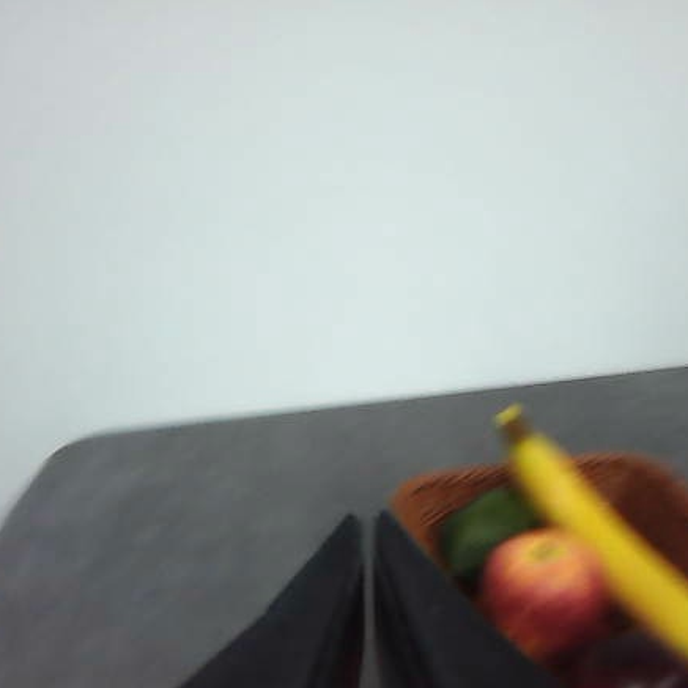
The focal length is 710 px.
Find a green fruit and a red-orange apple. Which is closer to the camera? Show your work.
Green fruit: at (499, 515), depth ≈ 45.8 cm
Red-orange apple: at (543, 597), depth ≈ 37.9 cm
Depths: 37.9 < 45.8
Closer: red-orange apple
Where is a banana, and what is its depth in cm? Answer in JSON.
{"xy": [669, 606], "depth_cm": 39.1}
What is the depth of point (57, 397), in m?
0.742
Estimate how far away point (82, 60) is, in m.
0.624
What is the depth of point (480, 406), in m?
0.762
